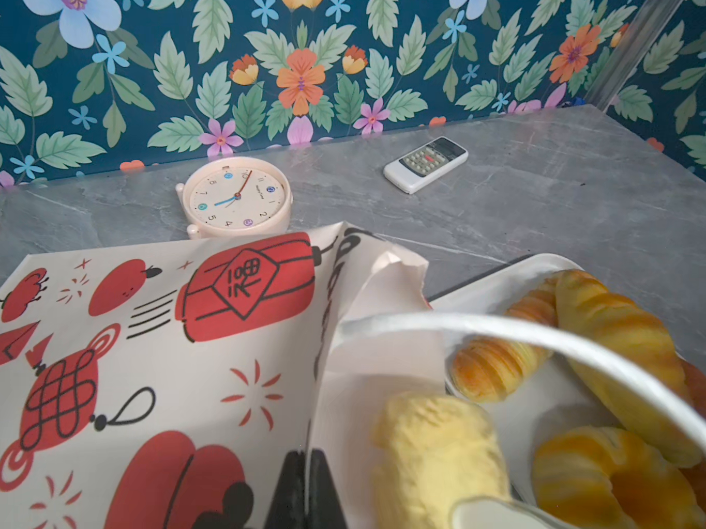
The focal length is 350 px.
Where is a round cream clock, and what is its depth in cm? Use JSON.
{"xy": [236, 197], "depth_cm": 40.1}
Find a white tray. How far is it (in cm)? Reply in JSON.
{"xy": [553, 404], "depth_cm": 30.1}
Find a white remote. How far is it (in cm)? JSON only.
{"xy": [412, 171], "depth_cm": 47.0}
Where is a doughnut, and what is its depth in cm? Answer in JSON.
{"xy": [605, 481], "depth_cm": 22.7}
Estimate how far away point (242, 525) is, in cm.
10.6
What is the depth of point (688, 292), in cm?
38.8
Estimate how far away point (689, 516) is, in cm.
21.7
